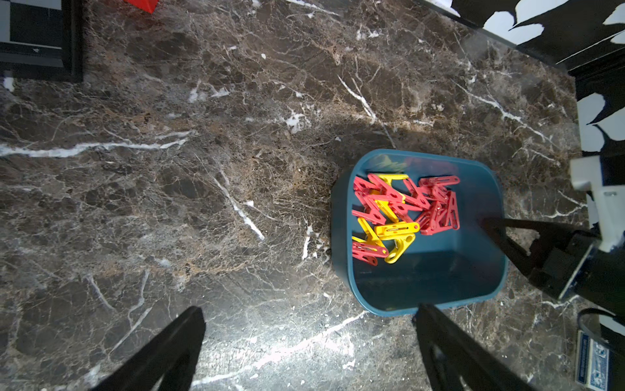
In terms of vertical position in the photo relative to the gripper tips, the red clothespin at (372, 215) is further up.
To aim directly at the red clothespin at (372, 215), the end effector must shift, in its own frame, down.
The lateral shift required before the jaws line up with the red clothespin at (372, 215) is 8.5cm to the right.
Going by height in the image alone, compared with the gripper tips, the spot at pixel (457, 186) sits higher.
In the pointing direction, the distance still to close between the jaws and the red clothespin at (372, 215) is 18.0cm.
